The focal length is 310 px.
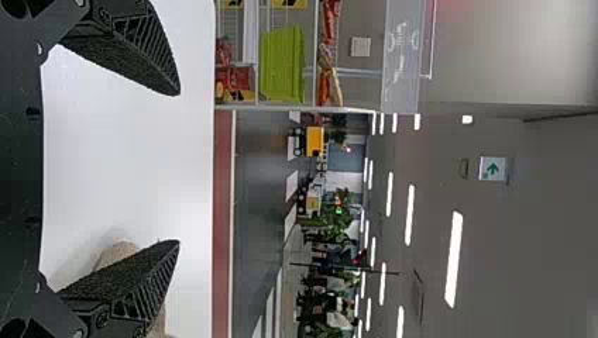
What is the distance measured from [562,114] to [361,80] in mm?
1538

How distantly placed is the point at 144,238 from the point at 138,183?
0.07 m

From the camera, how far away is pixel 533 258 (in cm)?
254.2

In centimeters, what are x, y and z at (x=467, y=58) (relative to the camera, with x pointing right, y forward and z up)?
(108.1, 194.6, 70.3)

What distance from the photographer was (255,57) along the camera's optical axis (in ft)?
5.14

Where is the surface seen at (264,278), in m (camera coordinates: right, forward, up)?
(-0.543, 4.773, -1.733)

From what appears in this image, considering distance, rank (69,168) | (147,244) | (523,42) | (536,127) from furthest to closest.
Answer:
1. (536,127)
2. (523,42)
3. (147,244)
4. (69,168)

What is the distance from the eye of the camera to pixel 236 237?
10.914 feet

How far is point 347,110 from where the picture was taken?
1418mm

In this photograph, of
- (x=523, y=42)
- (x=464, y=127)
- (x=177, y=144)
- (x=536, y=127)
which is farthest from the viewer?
(x=464, y=127)

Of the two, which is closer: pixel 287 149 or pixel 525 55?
pixel 525 55

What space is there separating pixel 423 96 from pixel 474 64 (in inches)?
14.65

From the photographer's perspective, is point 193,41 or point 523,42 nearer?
point 193,41

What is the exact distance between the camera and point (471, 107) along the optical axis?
2.19 meters

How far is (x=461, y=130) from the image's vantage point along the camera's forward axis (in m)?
4.07

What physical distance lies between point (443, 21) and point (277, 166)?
151.37 inches

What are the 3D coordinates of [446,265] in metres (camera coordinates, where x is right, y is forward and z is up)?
(2.092, 4.315, -1.393)

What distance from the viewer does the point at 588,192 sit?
2.06 m

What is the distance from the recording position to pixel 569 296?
218.0 centimetres

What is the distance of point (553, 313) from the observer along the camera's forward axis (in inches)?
91.22

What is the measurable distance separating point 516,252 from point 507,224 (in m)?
0.28

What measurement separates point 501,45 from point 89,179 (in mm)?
2344

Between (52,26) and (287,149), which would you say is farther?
(287,149)
